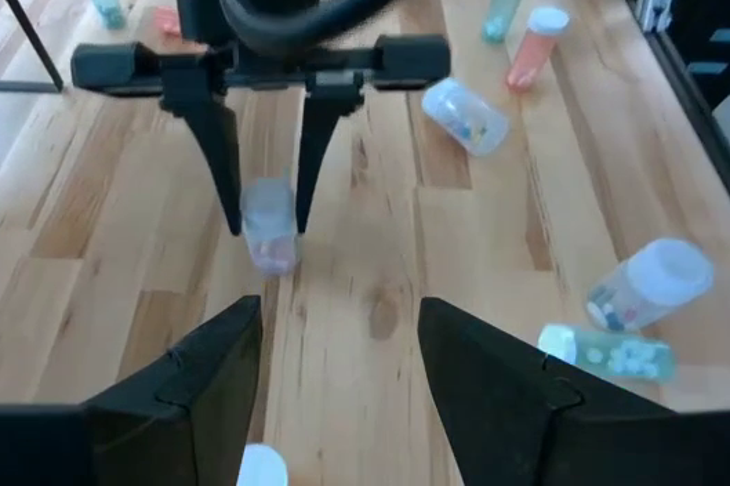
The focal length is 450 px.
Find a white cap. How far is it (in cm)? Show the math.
Position in the image: (671, 267)
Endpoints: (642, 294), (699, 250)
Size in pixels = √((699 - 642)² + (294 - 250)²) = 72 px
Real size ≈ 3.5 cm
Depth = focal length · real size / size in pixels = 450 · 3.5 / 72 = 21.9 cm
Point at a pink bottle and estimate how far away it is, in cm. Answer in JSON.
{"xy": [548, 18], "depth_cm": 32.6}
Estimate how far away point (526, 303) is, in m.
0.276
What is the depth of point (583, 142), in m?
0.342
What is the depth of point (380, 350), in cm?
26.2
